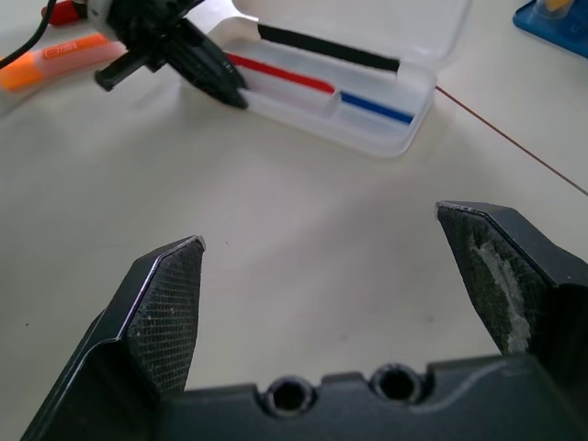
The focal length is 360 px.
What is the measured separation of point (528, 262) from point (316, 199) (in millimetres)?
169

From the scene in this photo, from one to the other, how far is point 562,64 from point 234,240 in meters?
0.32

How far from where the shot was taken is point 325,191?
0.763 feet

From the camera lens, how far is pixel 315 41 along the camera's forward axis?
0.30 m

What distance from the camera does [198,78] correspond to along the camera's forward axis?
0.885 feet

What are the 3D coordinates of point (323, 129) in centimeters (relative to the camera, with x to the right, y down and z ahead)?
(2.5, -6.5, 26.2)

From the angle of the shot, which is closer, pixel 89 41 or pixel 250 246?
pixel 250 246

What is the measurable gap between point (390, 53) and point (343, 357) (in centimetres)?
23.3

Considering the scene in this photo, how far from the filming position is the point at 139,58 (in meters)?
0.26

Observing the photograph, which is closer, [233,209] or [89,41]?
[233,209]

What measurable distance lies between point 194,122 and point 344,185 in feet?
0.39

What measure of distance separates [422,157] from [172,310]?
216mm

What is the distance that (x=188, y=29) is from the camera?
261 millimetres

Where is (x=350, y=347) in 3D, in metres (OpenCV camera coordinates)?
(0.031, 0.064, 0.182)

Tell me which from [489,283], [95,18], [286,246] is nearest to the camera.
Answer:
[489,283]

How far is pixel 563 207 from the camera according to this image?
0.755ft

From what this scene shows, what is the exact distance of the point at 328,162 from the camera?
24.5 cm

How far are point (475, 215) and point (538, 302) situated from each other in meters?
0.02

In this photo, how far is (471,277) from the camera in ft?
0.28

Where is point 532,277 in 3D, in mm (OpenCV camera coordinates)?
(42, 10, 63)

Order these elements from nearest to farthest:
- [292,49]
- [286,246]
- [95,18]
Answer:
[286,246] < [95,18] < [292,49]

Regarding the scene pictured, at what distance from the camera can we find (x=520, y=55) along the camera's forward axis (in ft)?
1.04

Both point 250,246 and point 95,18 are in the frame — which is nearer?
point 250,246
